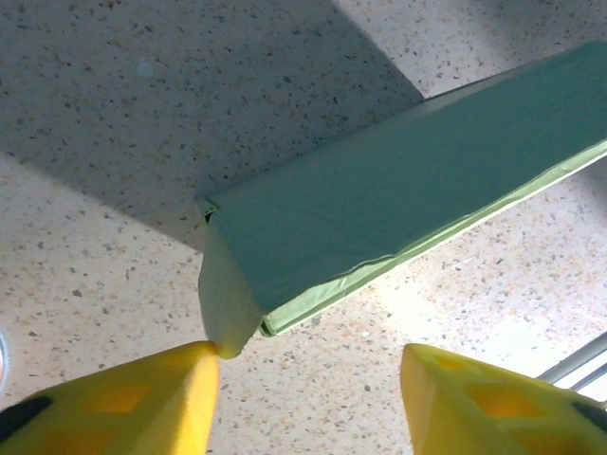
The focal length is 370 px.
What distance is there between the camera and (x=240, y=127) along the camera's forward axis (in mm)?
198

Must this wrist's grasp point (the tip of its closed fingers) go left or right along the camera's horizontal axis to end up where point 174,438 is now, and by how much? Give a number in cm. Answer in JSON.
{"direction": "left", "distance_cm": 2.5}

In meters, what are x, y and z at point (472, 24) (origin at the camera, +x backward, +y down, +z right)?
(-0.231, -0.128, 0.107)

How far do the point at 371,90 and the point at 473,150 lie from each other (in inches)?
4.59

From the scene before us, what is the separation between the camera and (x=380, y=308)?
0.231 metres

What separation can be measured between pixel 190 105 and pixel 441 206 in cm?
14.2

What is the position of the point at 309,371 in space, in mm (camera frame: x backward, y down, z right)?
(-222, 87, 4)

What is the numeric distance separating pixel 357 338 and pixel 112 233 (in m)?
0.152

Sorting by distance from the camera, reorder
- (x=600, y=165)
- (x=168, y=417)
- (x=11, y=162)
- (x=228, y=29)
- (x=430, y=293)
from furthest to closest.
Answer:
(x=600, y=165), (x=430, y=293), (x=228, y=29), (x=11, y=162), (x=168, y=417)

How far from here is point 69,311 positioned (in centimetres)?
18.3

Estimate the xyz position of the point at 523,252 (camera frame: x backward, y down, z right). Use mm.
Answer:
(-258, 18, 155)

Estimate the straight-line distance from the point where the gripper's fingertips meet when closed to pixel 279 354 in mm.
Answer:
130

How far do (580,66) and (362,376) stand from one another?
7.60 inches

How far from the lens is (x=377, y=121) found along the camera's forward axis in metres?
0.219

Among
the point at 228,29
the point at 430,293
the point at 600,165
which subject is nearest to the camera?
the point at 228,29

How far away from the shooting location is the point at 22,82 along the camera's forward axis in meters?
0.169

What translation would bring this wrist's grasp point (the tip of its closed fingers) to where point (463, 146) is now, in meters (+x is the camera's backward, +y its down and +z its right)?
(-0.023, -0.060, 0.049)

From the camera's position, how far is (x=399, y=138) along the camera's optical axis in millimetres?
118

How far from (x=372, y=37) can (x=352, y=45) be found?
0.014 m

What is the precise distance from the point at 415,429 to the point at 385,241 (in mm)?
44

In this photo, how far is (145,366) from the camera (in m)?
0.075

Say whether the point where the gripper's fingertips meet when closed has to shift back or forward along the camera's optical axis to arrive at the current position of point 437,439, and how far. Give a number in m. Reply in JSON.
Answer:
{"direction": "back", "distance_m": 0.025}

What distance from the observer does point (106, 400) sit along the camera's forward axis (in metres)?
0.070

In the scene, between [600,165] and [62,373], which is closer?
[62,373]

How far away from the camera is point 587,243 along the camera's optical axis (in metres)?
0.274

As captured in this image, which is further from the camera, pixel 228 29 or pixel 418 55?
pixel 418 55

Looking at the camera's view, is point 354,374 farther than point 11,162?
Yes
